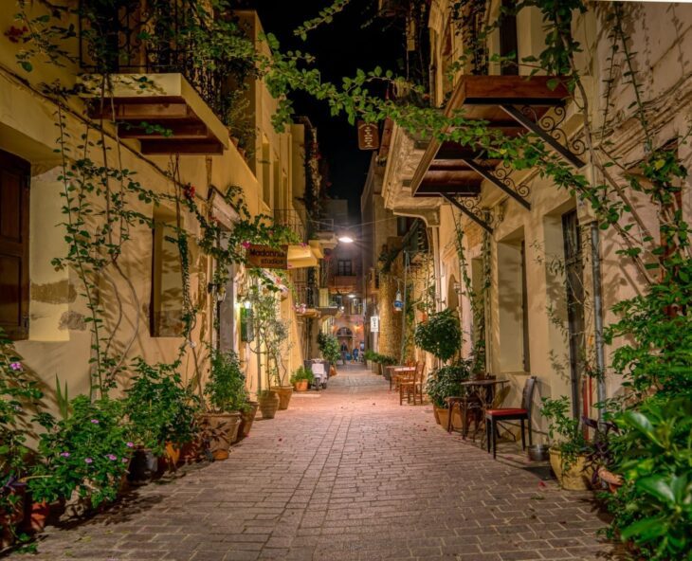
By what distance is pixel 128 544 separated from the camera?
429cm

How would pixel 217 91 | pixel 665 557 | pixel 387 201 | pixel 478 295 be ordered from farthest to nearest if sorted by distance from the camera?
pixel 387 201 > pixel 478 295 > pixel 217 91 > pixel 665 557

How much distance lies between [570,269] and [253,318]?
286 inches

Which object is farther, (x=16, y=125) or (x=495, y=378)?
(x=495, y=378)

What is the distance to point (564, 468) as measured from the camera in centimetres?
547

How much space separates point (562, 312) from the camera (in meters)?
6.96

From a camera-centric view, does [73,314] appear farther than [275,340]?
No

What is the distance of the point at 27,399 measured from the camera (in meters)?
4.75

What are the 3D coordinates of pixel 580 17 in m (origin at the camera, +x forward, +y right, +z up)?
(5.78, 2.38, 2.67)

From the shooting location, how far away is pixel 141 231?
272 inches

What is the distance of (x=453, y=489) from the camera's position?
18.8ft

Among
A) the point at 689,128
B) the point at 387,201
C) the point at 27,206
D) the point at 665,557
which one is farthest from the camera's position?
the point at 387,201

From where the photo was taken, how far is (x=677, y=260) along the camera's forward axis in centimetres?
377

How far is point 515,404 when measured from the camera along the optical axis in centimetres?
838

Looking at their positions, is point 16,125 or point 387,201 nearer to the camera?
point 16,125

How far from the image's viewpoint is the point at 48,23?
5176 millimetres

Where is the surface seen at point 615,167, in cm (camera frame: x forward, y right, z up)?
(529, 250, 105)

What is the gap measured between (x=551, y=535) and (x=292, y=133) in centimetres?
2047

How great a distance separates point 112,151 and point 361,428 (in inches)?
248

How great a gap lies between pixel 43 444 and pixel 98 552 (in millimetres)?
913

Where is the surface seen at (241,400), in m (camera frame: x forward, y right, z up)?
(8.77, -1.61, -1.84)

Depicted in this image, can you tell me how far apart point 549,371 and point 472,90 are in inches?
137

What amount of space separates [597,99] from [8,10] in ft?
17.3
